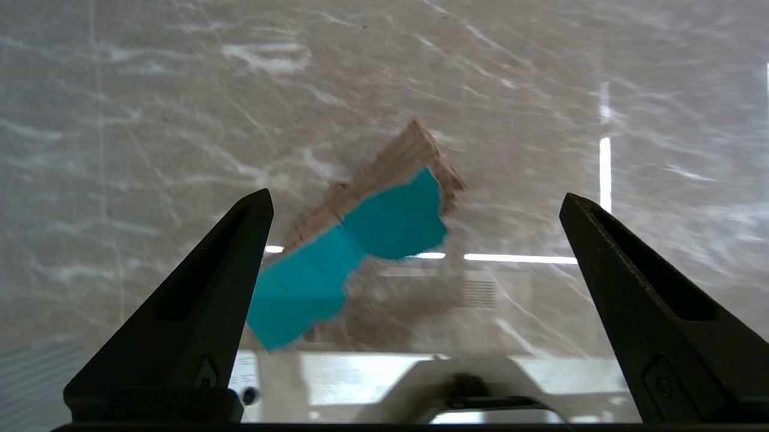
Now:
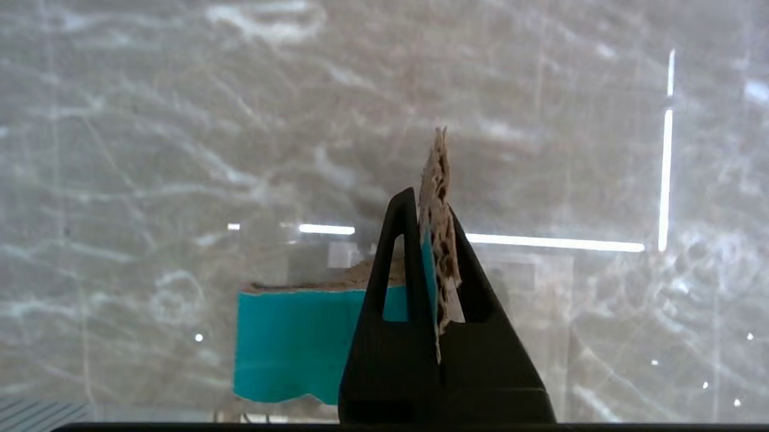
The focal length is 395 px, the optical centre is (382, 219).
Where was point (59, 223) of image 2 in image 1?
[103, 206]
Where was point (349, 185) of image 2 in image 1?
[329, 175]
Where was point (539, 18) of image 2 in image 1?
[462, 60]
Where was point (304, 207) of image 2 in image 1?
[296, 192]
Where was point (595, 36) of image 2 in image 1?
[500, 73]
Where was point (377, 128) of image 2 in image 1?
[349, 134]
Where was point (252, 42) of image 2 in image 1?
[256, 72]
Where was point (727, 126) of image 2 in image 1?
[590, 135]
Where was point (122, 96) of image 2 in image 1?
[155, 109]
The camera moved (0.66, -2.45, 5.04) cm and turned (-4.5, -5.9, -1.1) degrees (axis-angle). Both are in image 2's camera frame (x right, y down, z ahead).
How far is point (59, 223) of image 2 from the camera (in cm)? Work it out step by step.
Match in image 1: (103, 206)
Lens distortion: small
With the camera's turn undone = (103, 206) rotated by (4.5, 5.9, 1.1) degrees = (159, 172)
Shift in x = 159 - 59 = 100 px
Pixels from centre = 159 - 382 = -223 px
Depth = (focal length · move right - pixels from centre · move ahead) / shift = (395 · 0.66 - (-223) · 5.04) / 100 = (260.7 - (-1123.92)) / 100 = 1384.62 / 100 = 13.8 cm
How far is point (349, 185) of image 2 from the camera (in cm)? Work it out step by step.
Match in image 1: (329, 175)
Lens distortion: small
With the camera's turn undone = (329, 175) rotated by (4.5, 5.9, 1.1) degrees = (371, 143)
Shift in y = 143 - 185 = -42 px
Pixels from centre = 143 - 219 = -76 px
Depth = (focal length · move down - pixels from centre · move ahead) / shift = (395 · (-2.45) - (-76) · 5.04) / (-42) = (-967.75 - (-383.04)) / (-42) = -584.71 / (-42) = 13.9 cm
